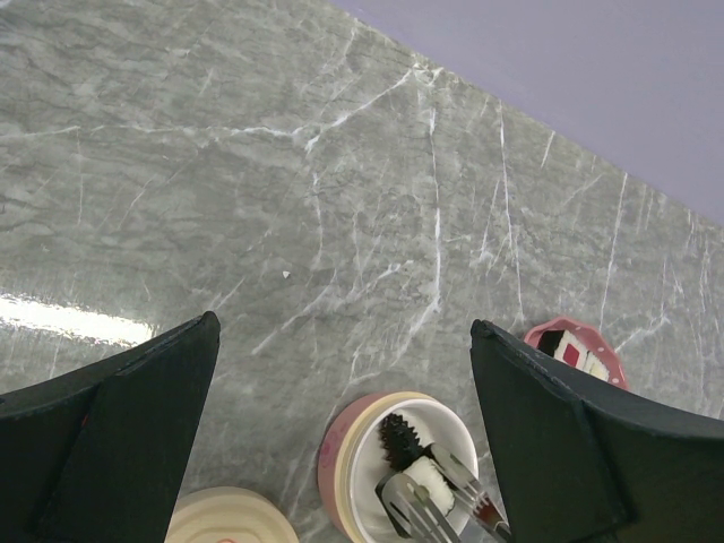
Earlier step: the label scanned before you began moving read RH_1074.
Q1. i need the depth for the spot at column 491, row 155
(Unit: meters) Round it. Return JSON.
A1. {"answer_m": 0.49}

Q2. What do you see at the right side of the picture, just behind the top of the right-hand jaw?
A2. It is a small pink dish with a wavy rim, holding a few white, red and black pieces.

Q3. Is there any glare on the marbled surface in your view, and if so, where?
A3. Yes, a bright streak at the left.

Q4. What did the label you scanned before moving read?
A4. The label read RH_1074.

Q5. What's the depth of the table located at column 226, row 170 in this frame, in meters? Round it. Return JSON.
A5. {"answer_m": 0.34}

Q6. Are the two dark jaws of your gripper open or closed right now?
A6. Open, with a wide gap.

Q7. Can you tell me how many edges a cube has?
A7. Twelve edges.

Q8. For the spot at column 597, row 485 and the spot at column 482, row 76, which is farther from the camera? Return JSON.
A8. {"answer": "spot at column 482, row 76"}

